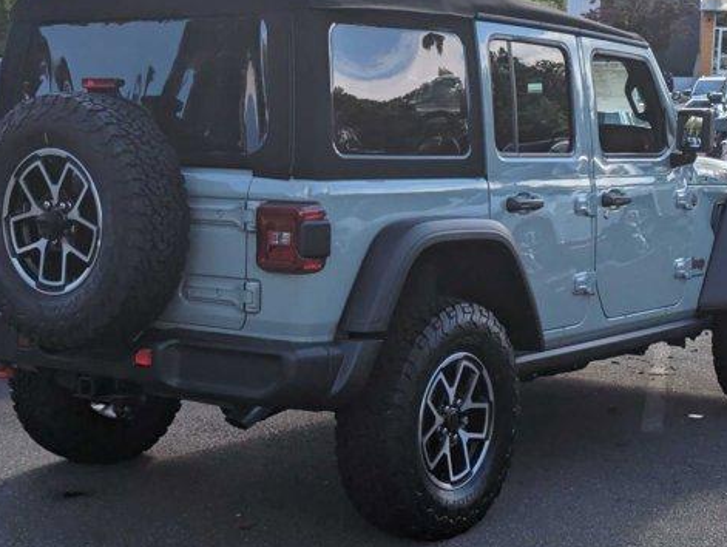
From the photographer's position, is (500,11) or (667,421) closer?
(500,11)

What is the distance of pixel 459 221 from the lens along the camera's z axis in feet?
14.2

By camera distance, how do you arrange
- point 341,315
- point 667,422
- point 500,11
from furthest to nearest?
point 667,422, point 500,11, point 341,315

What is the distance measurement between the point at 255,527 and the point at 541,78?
2.10 meters

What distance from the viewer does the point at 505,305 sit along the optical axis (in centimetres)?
481

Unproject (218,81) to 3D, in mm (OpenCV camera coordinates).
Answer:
(-494, -654, 4233)

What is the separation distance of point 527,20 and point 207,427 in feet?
8.03

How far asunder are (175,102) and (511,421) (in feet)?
5.54

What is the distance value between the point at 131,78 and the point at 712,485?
2822 millimetres

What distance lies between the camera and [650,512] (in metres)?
4.76

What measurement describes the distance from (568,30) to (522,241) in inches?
41.3

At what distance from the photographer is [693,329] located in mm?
6034

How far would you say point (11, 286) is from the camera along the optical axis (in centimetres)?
415

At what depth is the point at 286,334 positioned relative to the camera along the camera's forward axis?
4022mm

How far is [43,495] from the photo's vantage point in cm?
492

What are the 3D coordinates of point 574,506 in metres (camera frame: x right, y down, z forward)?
(0.82, 0.90, 4.82)

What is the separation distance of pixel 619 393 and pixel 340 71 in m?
3.33

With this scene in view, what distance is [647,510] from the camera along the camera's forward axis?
4.78m

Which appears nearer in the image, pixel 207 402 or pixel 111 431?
pixel 207 402

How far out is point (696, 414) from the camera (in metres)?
6.33

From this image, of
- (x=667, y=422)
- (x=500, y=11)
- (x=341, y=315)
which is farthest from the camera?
(x=667, y=422)

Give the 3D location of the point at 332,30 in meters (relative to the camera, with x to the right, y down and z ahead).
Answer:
(-0.10, -0.81, 4.16)

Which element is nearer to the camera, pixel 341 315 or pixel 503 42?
pixel 341 315
